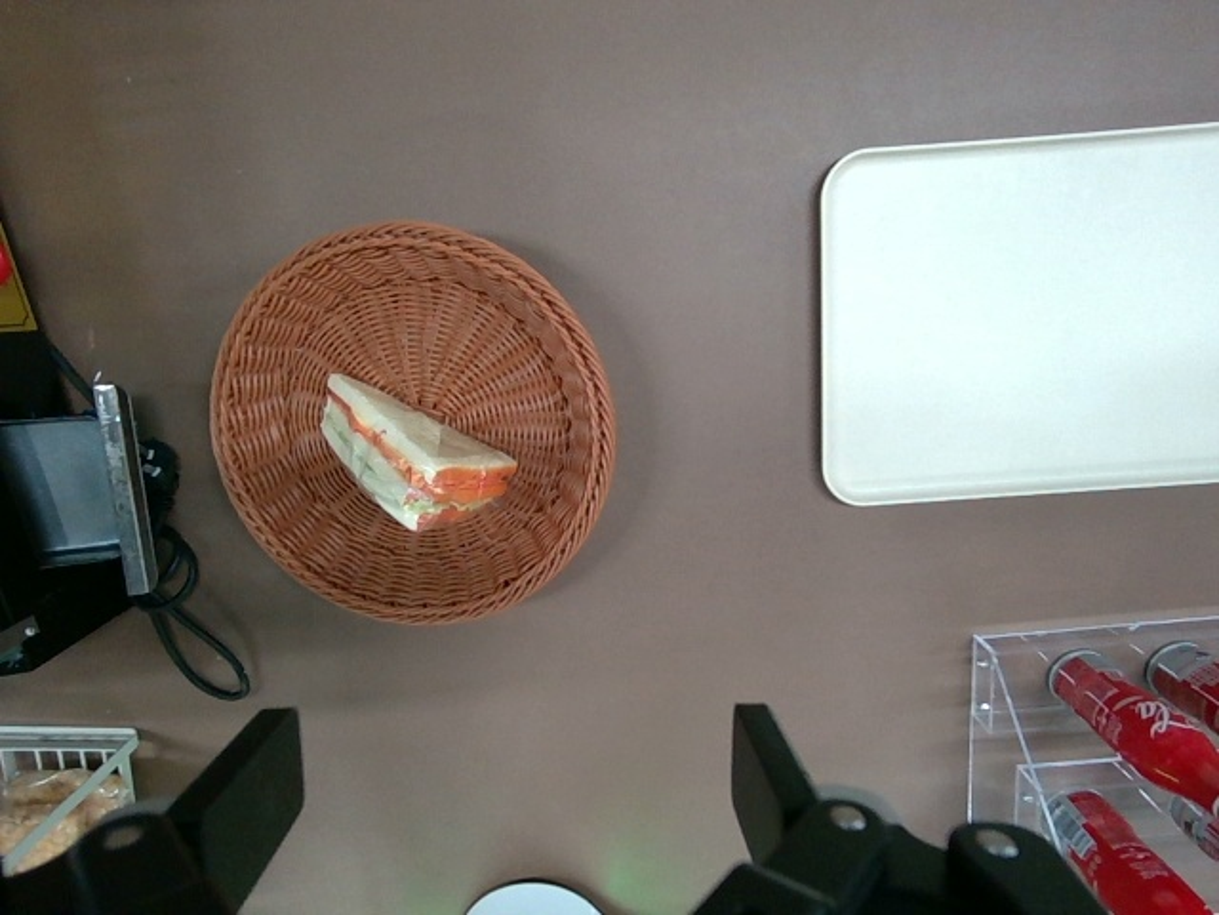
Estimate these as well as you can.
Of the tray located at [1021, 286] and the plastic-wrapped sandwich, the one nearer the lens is the plastic-wrapped sandwich.
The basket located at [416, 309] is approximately 290 millimeters in width.
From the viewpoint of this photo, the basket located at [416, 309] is 548 millimeters away.
